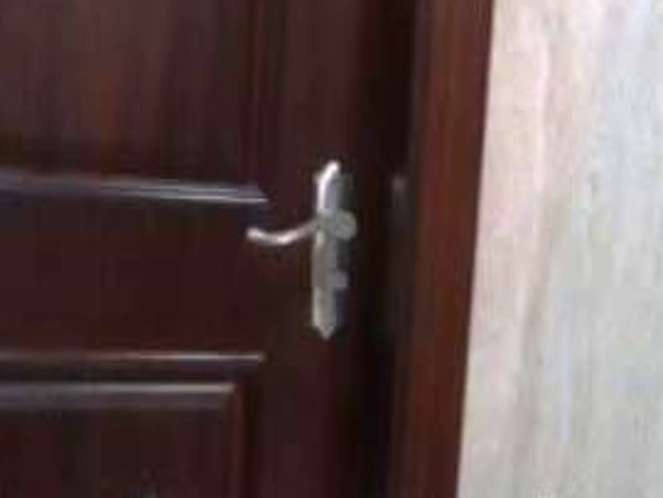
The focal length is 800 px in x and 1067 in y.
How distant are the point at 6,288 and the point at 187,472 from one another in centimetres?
24.3

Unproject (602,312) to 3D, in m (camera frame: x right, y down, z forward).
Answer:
(0.301, 0.054, 0.896)

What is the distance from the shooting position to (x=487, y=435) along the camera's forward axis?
2.850 feet

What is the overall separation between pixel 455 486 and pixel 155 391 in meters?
0.327

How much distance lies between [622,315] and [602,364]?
0.047 meters

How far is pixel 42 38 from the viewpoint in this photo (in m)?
0.790

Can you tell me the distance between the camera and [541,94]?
33.51 inches

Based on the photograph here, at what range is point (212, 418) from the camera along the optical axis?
2.862ft

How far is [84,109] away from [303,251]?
258 millimetres

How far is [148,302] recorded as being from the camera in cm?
83.9

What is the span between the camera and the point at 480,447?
867mm

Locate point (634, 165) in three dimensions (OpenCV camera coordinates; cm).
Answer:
(33.4, -6.9, 89.0)

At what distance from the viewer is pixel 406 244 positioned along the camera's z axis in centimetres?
82.6

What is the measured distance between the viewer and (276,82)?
861 millimetres

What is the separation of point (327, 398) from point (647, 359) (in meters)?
0.365

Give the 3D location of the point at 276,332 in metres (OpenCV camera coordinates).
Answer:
(-0.062, 0.070, 0.883)

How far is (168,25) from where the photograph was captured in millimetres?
824

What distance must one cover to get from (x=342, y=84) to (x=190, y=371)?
28.9 centimetres
